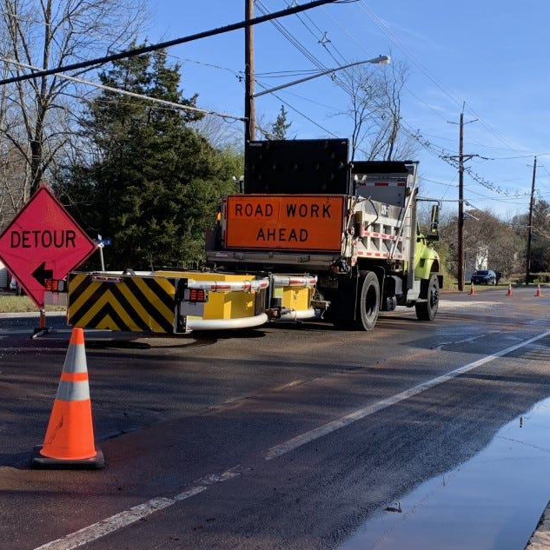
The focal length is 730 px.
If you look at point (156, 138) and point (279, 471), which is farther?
point (156, 138)

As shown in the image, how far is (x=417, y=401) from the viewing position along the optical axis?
7.58 meters

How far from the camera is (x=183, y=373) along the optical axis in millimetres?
8862

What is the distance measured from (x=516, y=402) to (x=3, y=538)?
5654 mm

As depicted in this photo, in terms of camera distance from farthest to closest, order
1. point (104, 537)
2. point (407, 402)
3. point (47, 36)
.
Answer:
point (47, 36) → point (407, 402) → point (104, 537)

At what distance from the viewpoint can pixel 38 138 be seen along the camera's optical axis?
26.0 meters

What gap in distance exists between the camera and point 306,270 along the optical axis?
1340cm

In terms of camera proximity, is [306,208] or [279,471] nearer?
[279,471]

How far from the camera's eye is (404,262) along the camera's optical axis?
1614cm

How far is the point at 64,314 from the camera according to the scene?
17316 millimetres

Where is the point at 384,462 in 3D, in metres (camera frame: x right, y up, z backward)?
(0.82, -1.40, -5.35)

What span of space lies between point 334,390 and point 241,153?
1430 inches

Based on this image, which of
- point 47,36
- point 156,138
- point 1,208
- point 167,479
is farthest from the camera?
point 1,208

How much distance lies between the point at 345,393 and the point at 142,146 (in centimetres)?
2677

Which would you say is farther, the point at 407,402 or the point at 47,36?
the point at 47,36

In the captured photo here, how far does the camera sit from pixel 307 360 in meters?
10.2

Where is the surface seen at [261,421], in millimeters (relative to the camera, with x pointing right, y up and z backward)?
(-114, -1318, -6507)

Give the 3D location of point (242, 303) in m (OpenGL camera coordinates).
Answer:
(-0.48, -0.43, -10.96)

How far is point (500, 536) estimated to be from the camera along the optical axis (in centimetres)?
404

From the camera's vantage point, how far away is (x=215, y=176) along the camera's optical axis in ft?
113

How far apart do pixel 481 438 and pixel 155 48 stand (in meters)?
9.66

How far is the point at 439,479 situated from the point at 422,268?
508 inches

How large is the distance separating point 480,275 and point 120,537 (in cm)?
7024
